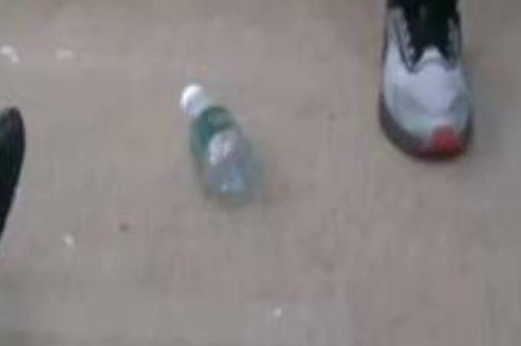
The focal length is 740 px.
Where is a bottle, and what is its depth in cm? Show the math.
Position in the image: (222, 155)
Edges: (200, 87), (239, 204)
Apparent size = √((239 - 200)² + (204 - 87)²) = 123 px
Physical size ≈ 15.0 cm
Distance = focal length × physical size / apparent size = 740 × 15.0 / 123 = 90.2 cm
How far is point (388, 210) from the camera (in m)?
0.818
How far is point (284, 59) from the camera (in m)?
1.075
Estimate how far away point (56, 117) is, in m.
1.004
